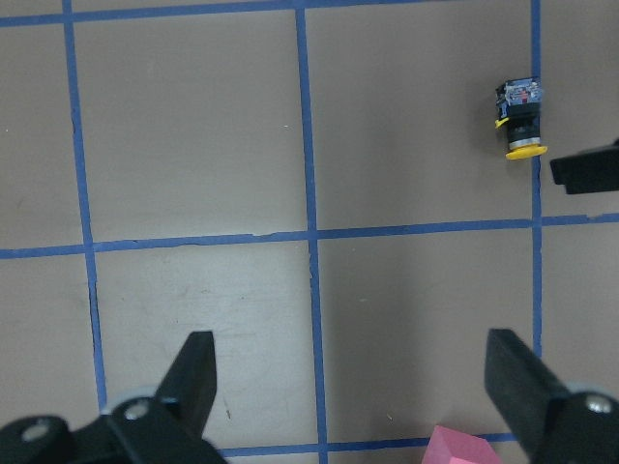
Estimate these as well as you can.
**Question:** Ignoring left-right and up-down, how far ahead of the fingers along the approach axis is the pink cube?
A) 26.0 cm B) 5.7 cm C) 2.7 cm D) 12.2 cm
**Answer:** A

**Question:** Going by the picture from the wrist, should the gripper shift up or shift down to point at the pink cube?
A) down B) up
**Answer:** A

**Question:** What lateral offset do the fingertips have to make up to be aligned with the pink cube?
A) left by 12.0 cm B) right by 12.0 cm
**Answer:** B

